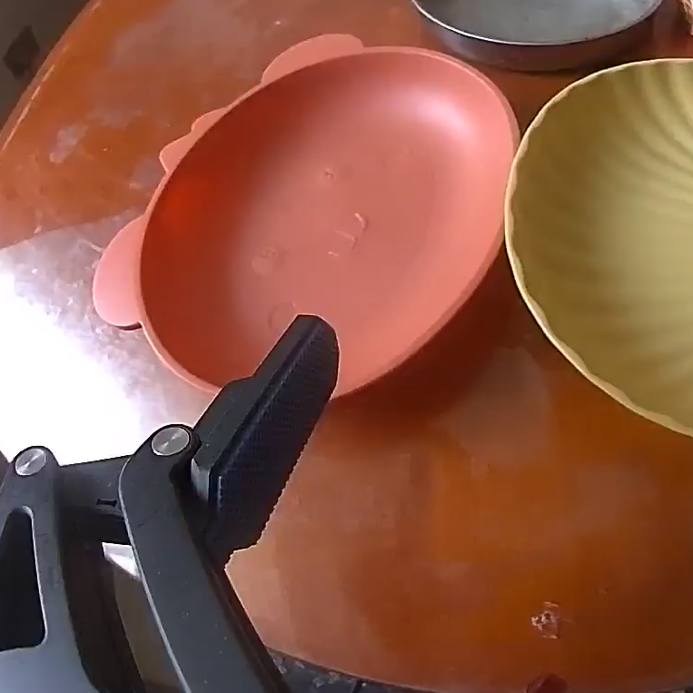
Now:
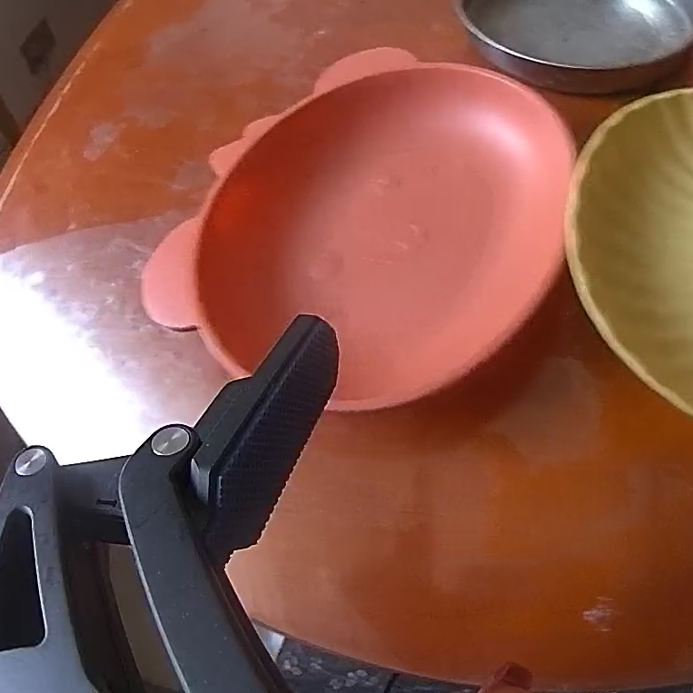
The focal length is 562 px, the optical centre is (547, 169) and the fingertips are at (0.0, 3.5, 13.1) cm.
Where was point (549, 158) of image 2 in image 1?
[491, 138]
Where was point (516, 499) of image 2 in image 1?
[465, 499]
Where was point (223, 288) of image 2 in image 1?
[165, 285]
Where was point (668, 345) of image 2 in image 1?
[616, 336]
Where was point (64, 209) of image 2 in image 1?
[32, 213]
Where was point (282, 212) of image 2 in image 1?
[228, 206]
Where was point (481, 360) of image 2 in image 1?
[413, 352]
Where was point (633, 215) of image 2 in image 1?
[581, 195]
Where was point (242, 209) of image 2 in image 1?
[188, 205]
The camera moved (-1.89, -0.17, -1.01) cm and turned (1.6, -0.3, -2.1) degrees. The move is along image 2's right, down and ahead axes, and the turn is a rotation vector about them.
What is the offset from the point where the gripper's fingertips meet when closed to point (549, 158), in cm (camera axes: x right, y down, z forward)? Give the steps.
In image 1: (491, 138)
Lens distortion: small
With the camera's turn undone = (491, 138) rotated by (-1.6, 0.3, 2.1) degrees = (495, 152)
Parallax in x = 495 − 549 = -54 px
Pixels from centre = 495 − 547 = -52 px
Depth = (focal length × move right − pixels from centre × move ahead) ÷ parallax = (562 × (-1.89) − (-52) × (-1.01)) ÷ (-54) = (-1062.18 − 52.52) ÷ (-54) = -1114.7 ÷ (-54) = 20.6 cm
Right of the camera = (x − centre x) × depth ÷ focal length = (549 − 547) × 20.6 ÷ 562 = 0.1 cm
Down from the camera = (y − centre y) × depth ÷ focal length = (158 − 169) × 20.6 ÷ 562 = -0.4 cm
Offset = (right, down, depth) − fingertips = (0.1, -0.4, 20.6) − (0.0, 3.5, 13.1) = (0.1, -3.9, 7.5) cm
Is that point where the fingertips would close? no
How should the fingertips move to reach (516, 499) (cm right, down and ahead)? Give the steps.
In image 1: (465, 499)
Lens distortion: too large to triangulate
Depth by eye ≈ 14.7 cm
Right of the camera ≈ -0.9 cm
Down from the camera ≈ 9.9 cm
Offset = (right, down, depth) − fingertips = (-0.9, 9.9, 14.7) − (0.0, 3.5, 13.1) = (-0.9, 6.4, 1.6) cm
Is that point where the fingertips would close? no
